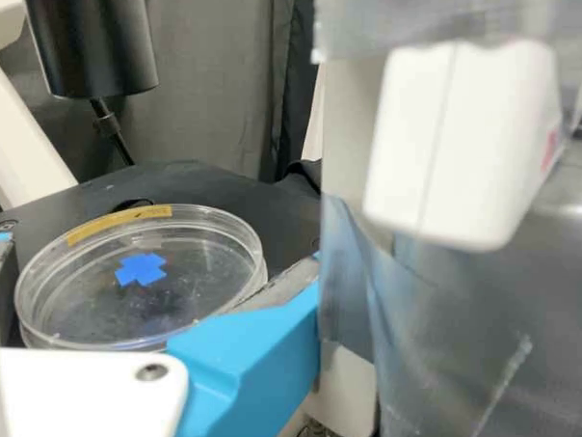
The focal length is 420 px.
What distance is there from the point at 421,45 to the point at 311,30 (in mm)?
882

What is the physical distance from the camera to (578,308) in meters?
0.067

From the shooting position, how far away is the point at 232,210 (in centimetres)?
24.3

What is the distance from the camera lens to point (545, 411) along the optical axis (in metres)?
0.077

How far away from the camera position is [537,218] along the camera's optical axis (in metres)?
0.067

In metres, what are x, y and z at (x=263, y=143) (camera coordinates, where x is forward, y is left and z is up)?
(0.947, 0.062, 0.170)

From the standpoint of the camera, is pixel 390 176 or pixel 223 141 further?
pixel 223 141

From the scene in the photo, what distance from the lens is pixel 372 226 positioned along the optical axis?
9.6 cm

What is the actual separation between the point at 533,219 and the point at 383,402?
62 millimetres

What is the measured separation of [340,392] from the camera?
0.444 ft

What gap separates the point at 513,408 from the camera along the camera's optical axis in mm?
81

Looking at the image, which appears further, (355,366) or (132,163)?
(132,163)

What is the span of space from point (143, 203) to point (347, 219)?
0.182 metres

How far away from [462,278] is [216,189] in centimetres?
20.8

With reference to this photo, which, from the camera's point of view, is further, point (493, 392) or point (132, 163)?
point (132, 163)

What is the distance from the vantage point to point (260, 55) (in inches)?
34.32

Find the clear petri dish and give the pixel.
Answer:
(198, 267)

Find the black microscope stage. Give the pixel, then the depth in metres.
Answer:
(193, 182), 0.277 metres

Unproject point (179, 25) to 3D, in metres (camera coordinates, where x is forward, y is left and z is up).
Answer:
(0.798, 0.209, 0.364)
